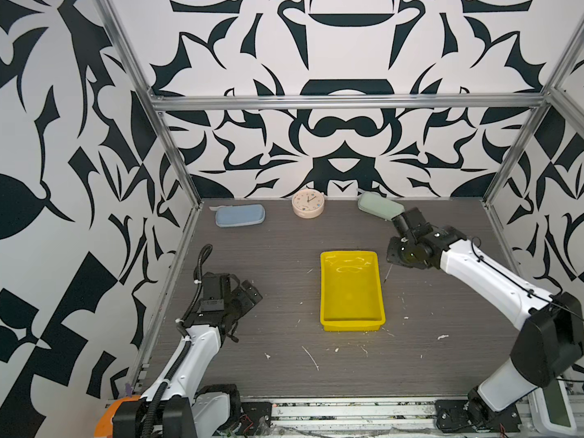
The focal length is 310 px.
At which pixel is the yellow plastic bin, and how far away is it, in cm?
(352, 299), 95.9 cm
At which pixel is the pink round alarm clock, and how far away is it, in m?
(307, 203), 1.184 m
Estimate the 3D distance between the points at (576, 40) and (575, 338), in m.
0.799
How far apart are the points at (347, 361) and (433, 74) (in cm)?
86.1
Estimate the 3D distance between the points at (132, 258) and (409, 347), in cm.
83.2
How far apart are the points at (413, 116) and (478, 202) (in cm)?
47.7
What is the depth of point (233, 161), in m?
1.140
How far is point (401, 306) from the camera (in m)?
0.948
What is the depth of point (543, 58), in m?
0.877
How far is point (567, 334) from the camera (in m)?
0.485
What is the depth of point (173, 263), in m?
1.108
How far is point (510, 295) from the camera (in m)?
0.488
